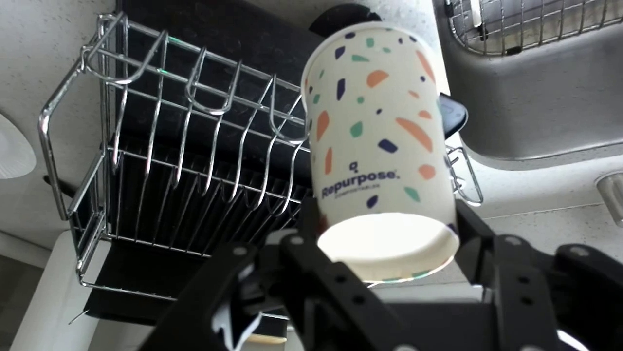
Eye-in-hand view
**Question:** Does the cup fit in 5 in of space side to side? (Y/N)
**Answer:** Y

**Question:** what depth is the cup at
**Answer:** about 5.2 in

**Question:** What is the longest measurement of the cup?
**Answer:** about 4.7 in

